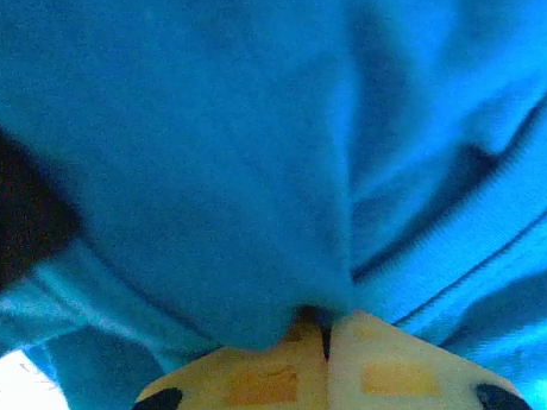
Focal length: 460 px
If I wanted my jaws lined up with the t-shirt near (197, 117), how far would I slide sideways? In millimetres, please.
Left 21 mm
